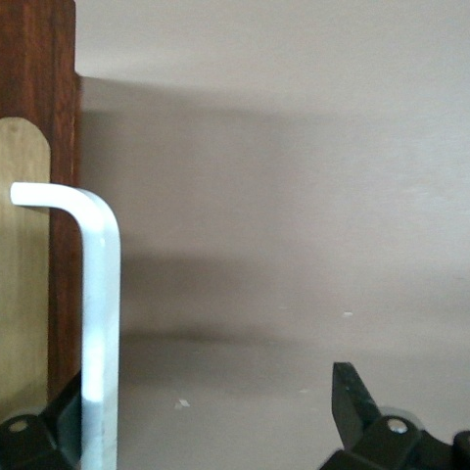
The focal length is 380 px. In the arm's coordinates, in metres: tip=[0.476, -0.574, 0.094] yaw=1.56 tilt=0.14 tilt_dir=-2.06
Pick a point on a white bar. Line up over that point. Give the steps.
White bar: at (90, 211)
Spot straight below the gripper: (249, 324)
Gap right in the image ≈ -0.030 m
Gap up in the image ≈ 0.073 m
Image right, in the arm's axes = (cos(yaw), sin(yaw)) = (cos(1.56), sin(1.56)) = (0.011, 1.000)
Image up, in the arm's axes = (-sin(yaw), cos(yaw)) = (-1.000, 0.011)
Move = gap right · image right + gap up · image up = -0.030 · (0.011, 1.000) + 0.073 · (-1.000, 0.011) = (-0.073, -0.029) m
New position = tip + move = (0.476, -0.574) + (-0.073, -0.029) = (0.403, -0.603) m
Length of the move = √((-0.073)² + (-0.029)²) = 0.079 m
Lined up to begin with (within 0.02 m)? 0.079 ≥ 0.02, so no
